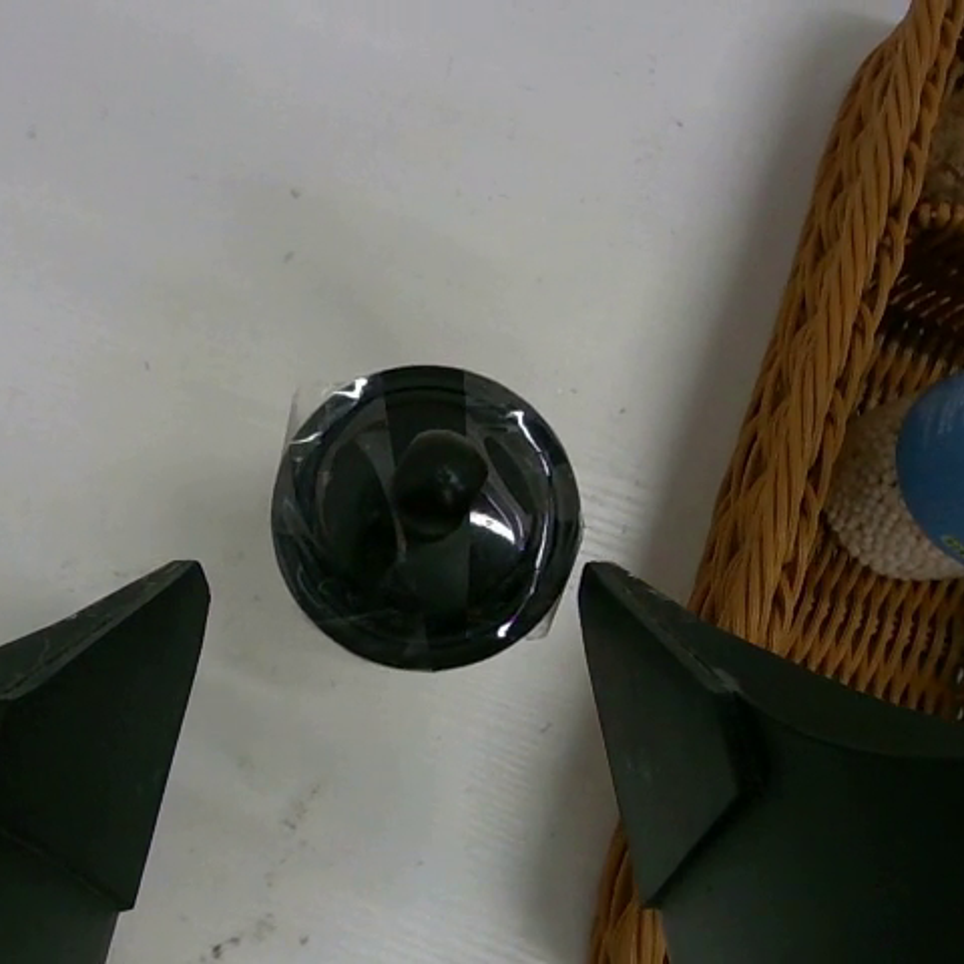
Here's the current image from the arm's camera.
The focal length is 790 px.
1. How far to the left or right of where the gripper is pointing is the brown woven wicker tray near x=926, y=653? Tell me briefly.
Estimate: 174 millimeters right.
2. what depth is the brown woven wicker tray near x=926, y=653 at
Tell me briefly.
Looks like 256 millimeters.
